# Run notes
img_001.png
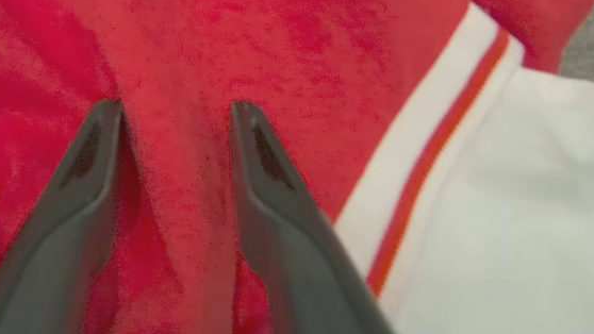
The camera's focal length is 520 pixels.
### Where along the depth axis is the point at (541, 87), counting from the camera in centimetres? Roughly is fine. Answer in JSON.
{"answer_cm": 13}

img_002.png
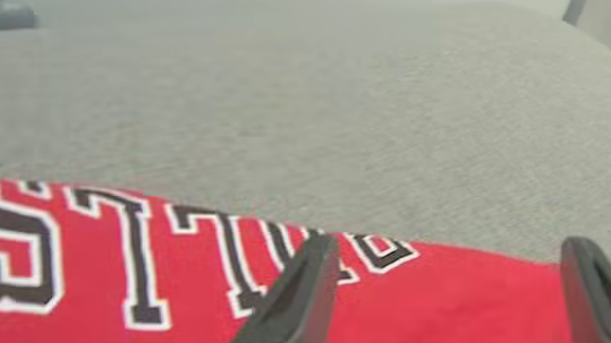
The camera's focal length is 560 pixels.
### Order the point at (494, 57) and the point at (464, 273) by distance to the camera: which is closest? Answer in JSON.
{"answer": "point at (464, 273)"}

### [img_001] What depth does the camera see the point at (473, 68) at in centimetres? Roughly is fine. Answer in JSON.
{"answer_cm": 12}

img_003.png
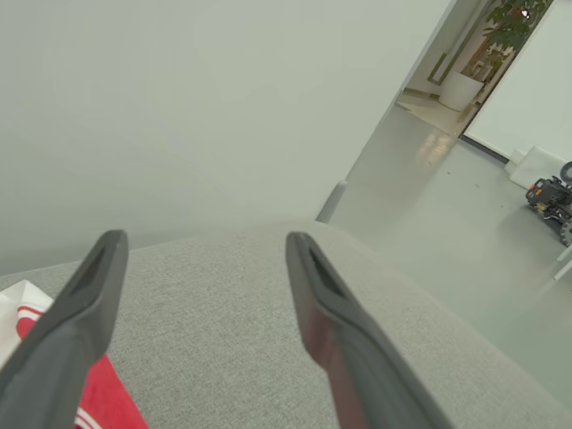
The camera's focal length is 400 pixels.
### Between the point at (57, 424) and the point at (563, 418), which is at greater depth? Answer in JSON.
{"answer": "point at (563, 418)"}

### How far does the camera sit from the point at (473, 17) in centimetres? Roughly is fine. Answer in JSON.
{"answer_cm": 454}

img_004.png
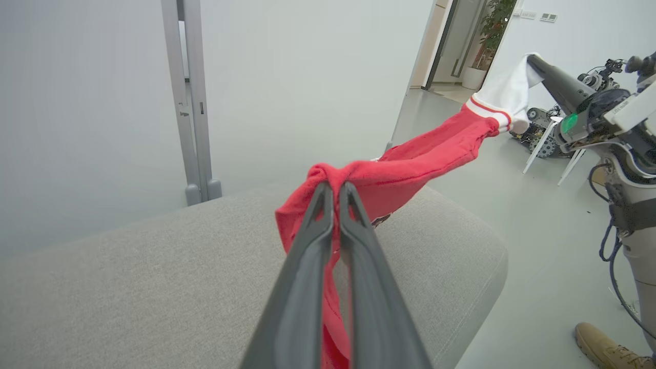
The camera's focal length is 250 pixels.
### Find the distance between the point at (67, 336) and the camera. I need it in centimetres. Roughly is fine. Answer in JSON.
{"answer_cm": 29}

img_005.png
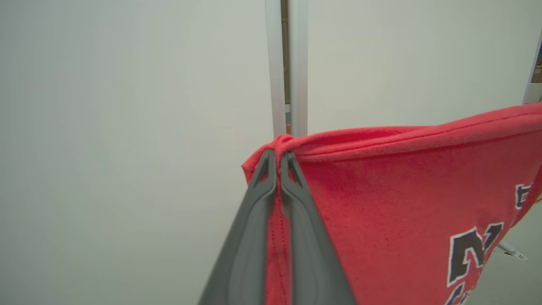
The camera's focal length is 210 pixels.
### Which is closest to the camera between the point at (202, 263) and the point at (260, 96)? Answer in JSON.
{"answer": "point at (260, 96)"}

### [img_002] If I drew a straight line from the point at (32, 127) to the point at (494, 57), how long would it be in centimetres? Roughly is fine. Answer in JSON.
{"answer_cm": 33}

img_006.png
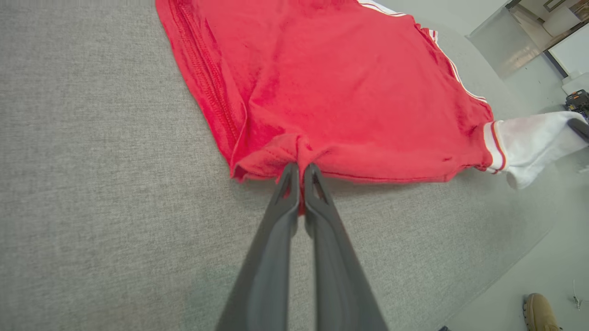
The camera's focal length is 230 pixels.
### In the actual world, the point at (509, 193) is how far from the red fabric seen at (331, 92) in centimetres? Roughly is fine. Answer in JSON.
{"answer_cm": 31}

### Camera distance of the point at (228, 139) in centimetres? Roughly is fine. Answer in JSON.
{"answer_cm": 17}

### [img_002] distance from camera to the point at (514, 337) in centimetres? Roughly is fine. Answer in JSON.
{"answer_cm": 19}

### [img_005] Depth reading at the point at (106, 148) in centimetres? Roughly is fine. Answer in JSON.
{"answer_cm": 36}

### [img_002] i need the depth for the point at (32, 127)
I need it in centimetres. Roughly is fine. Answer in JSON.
{"answer_cm": 29}

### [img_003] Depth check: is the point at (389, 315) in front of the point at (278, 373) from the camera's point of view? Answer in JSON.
{"answer": false}

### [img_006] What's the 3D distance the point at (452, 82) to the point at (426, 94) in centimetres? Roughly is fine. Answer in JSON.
{"answer_cm": 9}

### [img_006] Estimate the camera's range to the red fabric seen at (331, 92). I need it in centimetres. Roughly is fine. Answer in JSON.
{"answer_cm": 24}

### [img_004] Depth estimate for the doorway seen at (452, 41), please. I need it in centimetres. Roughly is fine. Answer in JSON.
{"answer_cm": 439}

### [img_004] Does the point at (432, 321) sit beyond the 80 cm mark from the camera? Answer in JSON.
{"answer": false}

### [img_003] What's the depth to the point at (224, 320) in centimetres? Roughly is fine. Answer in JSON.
{"answer_cm": 32}

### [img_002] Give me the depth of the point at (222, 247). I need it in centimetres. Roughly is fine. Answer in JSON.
{"answer_cm": 21}

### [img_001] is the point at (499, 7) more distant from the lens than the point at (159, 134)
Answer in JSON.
{"answer": true}

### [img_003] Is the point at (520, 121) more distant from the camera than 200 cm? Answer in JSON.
{"answer": true}

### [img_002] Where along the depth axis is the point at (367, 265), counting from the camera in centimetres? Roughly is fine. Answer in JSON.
{"answer_cm": 21}

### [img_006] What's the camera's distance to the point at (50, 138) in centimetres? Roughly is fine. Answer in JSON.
{"answer_cm": 13}

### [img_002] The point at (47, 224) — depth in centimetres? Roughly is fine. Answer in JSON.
{"answer_cm": 19}

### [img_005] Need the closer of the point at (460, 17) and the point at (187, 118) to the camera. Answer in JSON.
{"answer": "point at (187, 118)"}

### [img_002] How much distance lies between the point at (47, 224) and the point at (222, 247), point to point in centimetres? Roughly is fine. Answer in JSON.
{"answer_cm": 5}

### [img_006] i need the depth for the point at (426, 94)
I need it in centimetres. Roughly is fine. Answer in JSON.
{"answer_cm": 31}

